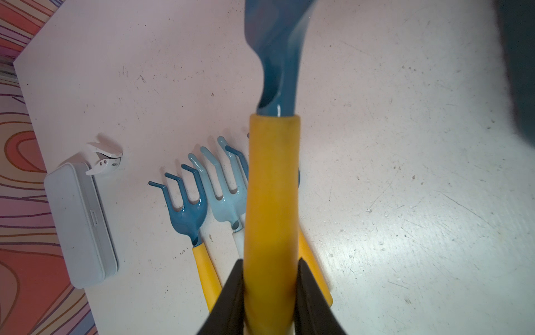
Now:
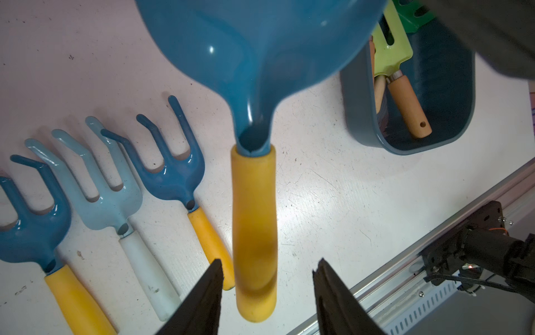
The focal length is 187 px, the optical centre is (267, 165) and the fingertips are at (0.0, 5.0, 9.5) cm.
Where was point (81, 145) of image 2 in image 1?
[214, 157]
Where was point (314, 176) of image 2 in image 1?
[446, 202]
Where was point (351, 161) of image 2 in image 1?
[528, 185]
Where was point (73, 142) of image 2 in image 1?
[210, 155]
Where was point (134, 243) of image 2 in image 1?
[241, 238]
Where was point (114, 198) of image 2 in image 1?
[231, 199]
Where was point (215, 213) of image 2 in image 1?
[309, 227]
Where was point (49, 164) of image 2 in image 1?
[198, 170]
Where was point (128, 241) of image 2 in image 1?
[238, 236]
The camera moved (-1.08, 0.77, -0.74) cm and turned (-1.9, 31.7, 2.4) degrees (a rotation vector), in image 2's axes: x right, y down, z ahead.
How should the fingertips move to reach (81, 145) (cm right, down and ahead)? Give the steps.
Match in image 1: (214, 157)
Lens distortion: small
With the camera's turn undone = (214, 157) rotated by (1.9, -31.7, -2.4) degrees = (62, 152)
Shift in x = 62 − 81 = -19 px
Pixels from centre = 62 − 267 = -205 px
Depth = (focal length × move right − pixels from centre × move ahead) ÷ shift = (187 × (-1.08) − (-205) × (-0.74)) ÷ (-19) = (-201.96 − 151.7) ÷ (-19) = -353.66 ÷ (-19) = 18.6 cm
Right of the camera ≈ -18.6 cm
Down from the camera ≈ -1.8 cm
From the fingertips = (right, down, depth) − fingertips = (-18.6, -1.8, 18.6) − (0.0, 5.0, 9.5) = (-18.6, -6.8, 9.1) cm
Between the fingers? no
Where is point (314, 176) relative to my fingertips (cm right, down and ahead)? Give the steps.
Match in image 1: (446, 202)
Lens distortion: small
With the camera's turn undone = (446, 202) rotated by (1.9, -31.7, -2.4) degrees = (307, 183)
Shift in x = 307 − 314 = -7 px, too small to triangulate
Depth ≈ 26.6 cm
Right of the camera = (x − centre x) × depth ÷ focal length = (314 − 267) × 26.6 ÷ 187 = 6.7 cm
Down from the camera = (y − centre y) × depth ÷ focal length = (176 − 165) × 26.6 ÷ 187 = 1.6 cm
From the fingertips = (right, down, depth) − fingertips = (6.7, 1.6, 26.6) − (0.0, 5.0, 9.5) = (6.7, -3.4, 17.1) cm
Between the fingers? no
